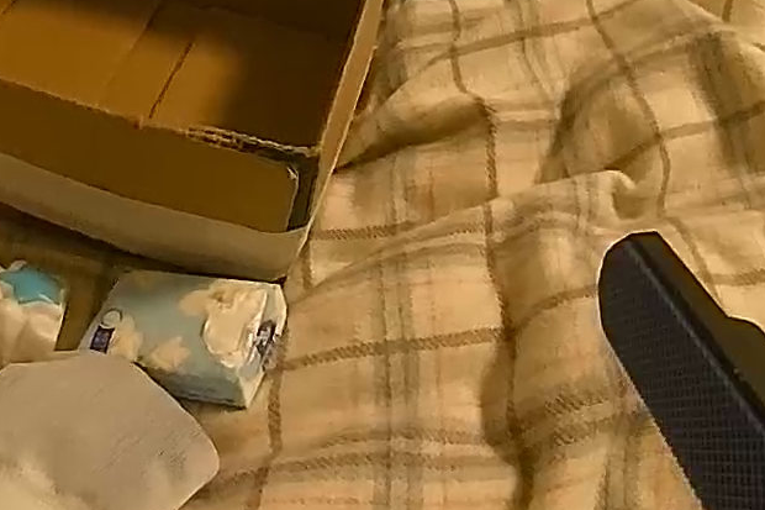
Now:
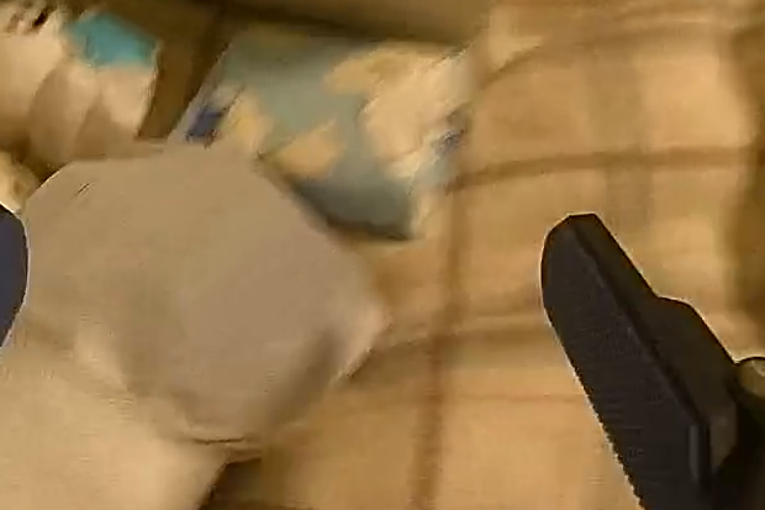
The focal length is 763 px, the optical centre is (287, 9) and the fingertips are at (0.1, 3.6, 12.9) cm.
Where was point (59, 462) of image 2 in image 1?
out of view
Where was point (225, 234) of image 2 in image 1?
[114, 401]
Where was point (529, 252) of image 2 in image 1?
[327, 412]
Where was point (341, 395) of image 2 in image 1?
[193, 507]
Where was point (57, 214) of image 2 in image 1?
[1, 391]
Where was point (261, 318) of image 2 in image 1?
[139, 452]
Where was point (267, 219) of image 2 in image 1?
[142, 394]
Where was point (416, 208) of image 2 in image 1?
[244, 388]
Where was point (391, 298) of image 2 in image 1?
[226, 448]
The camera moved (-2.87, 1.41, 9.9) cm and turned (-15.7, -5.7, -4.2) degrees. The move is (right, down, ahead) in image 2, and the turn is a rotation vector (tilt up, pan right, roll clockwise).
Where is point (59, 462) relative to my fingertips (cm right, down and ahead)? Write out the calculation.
Same point in image 1: out of view, so can't triangulate
Depth by eye ≈ 11.2 cm
Right of the camera ≈ -4.0 cm
Down from the camera ≈ 7.9 cm
Offset = (right, down, depth) − fingertips = (-4.0, 7.9, 11.2) − (0.1, 3.6, 12.9) = (-4.1, 4.3, -1.7) cm
Between the fingers? no
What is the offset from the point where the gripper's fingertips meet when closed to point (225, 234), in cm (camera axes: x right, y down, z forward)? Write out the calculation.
Same point in image 1: (114, 401)
Lens distortion: too large to triangulate
Depth by eye ≈ 14.6 cm
Right of the camera = (x − centre x) × depth / focal length = (225 − 287) × 14.6 / 763 = -1.2 cm
Down from the camera = (y − centre y) × depth / focal length = (234 − 9) × 14.6 / 763 = 4.3 cm
Offset = (right, down, depth) − fingertips = (-1.2, 4.3, 14.6) − (0.1, 3.6, 12.9) = (-1.3, 0.7, 1.7) cm
Between the fingers? maybe
